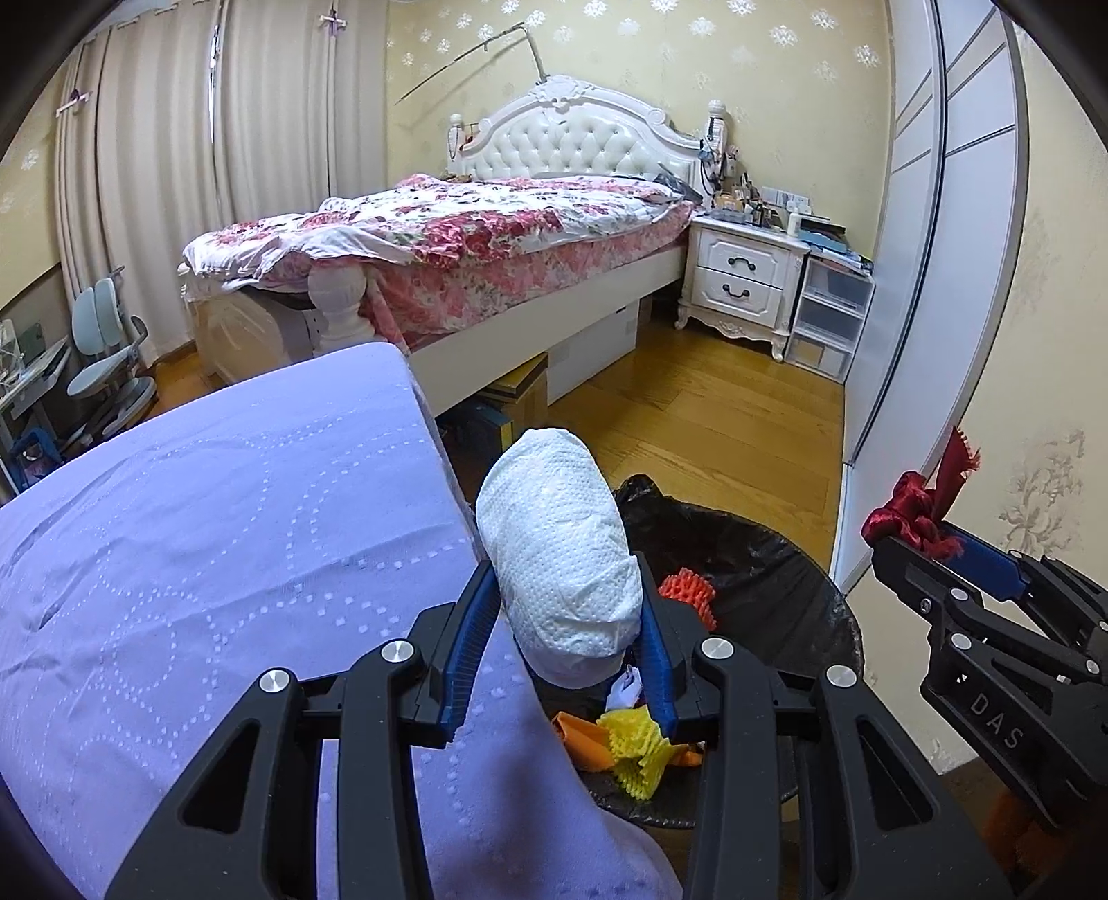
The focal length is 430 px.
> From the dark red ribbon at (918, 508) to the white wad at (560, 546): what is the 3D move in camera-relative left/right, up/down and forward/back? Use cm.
left 14.8 cm, down 0.1 cm and back 3.0 cm
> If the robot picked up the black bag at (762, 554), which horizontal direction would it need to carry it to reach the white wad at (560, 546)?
left
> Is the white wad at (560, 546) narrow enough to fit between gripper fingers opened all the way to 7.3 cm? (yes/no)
yes
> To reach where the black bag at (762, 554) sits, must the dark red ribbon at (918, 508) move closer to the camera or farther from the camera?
farther
